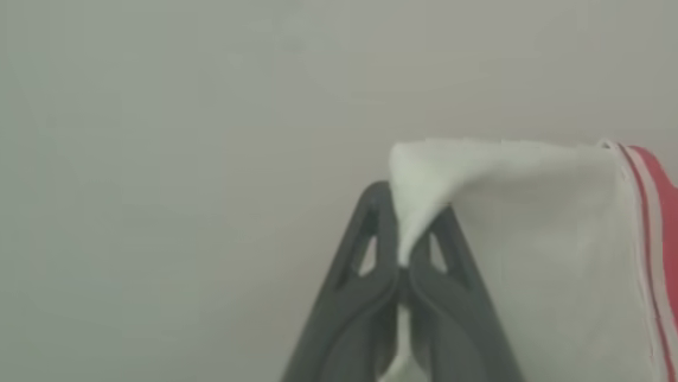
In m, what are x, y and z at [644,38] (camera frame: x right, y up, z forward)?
(0.209, 0.105, 0.370)

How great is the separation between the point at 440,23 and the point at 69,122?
0.23m

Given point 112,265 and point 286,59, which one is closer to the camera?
point 286,59

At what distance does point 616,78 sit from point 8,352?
455 mm

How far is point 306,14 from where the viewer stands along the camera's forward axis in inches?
13.79

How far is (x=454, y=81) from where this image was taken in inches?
14.65

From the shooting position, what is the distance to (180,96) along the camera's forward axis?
1.193 ft

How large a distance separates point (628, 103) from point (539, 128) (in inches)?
2.66

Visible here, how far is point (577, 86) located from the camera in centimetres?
37.9

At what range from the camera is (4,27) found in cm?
34.2

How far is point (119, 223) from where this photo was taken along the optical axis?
39.2cm

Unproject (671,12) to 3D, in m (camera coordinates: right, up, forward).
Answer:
(0.227, 0.123, 0.364)

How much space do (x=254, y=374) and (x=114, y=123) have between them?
8.10 inches

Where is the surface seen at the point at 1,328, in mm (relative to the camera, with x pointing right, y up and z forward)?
(-221, -90, 414)

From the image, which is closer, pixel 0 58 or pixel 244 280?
pixel 0 58

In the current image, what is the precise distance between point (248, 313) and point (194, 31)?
0.20 metres

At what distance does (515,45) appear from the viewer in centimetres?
36.6

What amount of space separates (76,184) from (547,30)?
314 millimetres

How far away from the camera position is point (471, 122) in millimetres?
384

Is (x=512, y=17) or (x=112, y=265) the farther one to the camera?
(x=112, y=265)

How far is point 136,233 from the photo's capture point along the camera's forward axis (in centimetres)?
39.5
